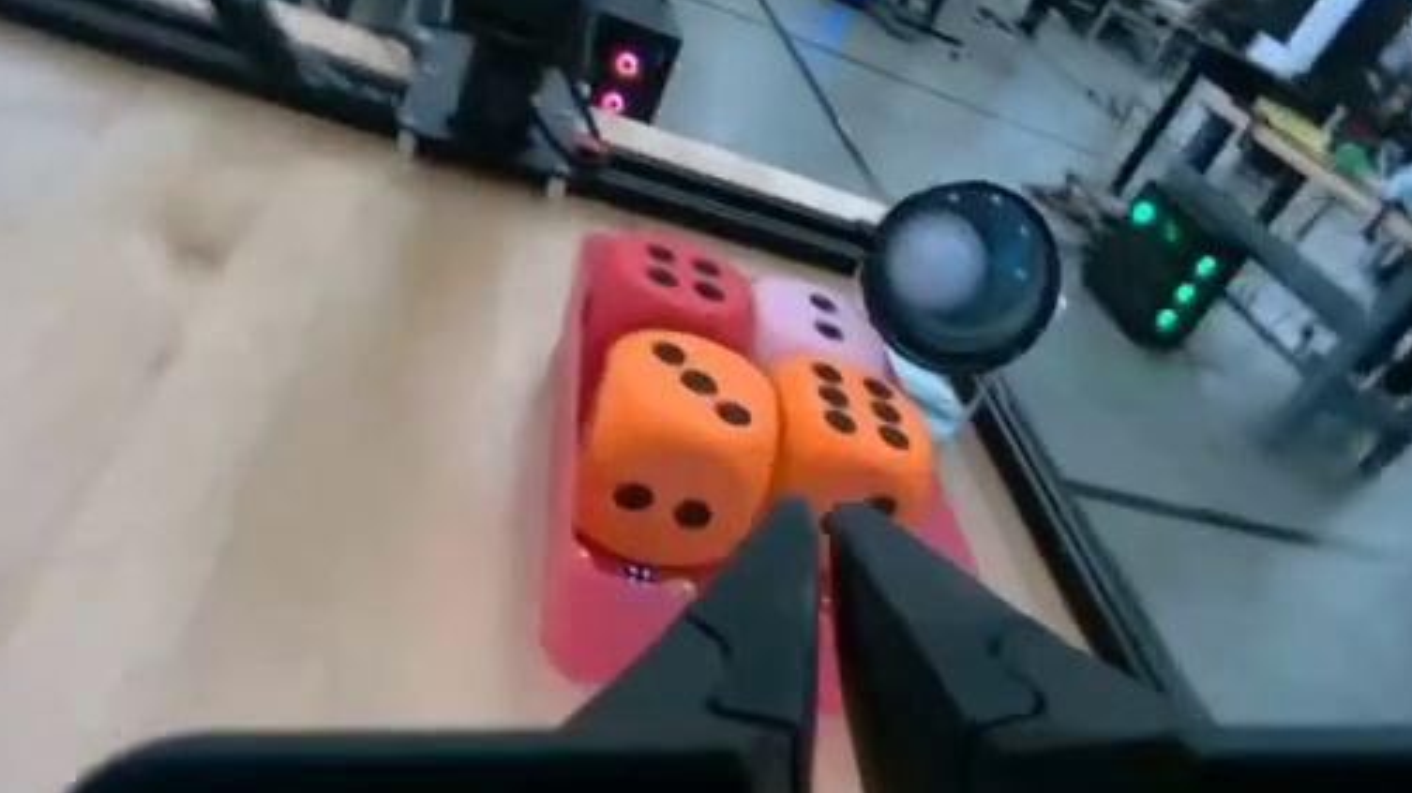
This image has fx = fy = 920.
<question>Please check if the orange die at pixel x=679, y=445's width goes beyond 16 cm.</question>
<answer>No.</answer>
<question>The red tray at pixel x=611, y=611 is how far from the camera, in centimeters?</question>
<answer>34.8 cm.</answer>
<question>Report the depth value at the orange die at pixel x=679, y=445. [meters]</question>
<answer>0.366 m.</answer>
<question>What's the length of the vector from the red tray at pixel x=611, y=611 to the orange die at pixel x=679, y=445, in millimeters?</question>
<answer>69 mm.</answer>
